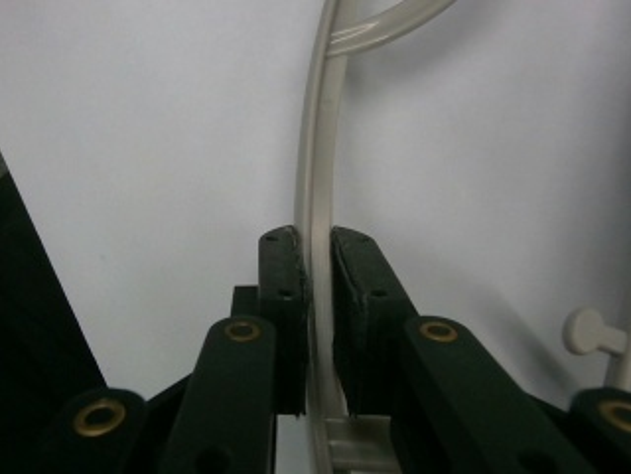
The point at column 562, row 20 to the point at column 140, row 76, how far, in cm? 13.2 centimeters
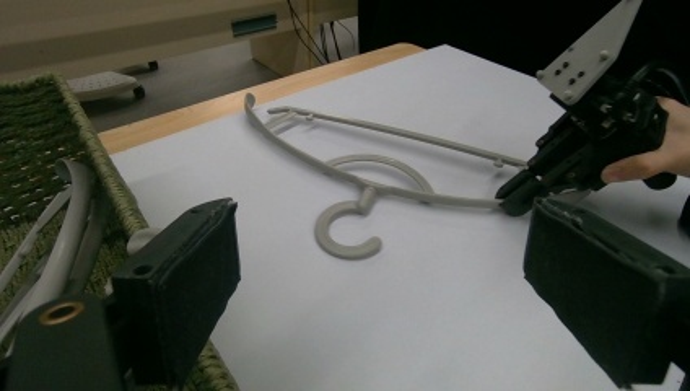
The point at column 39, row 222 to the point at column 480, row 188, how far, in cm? 38.8 centimeters
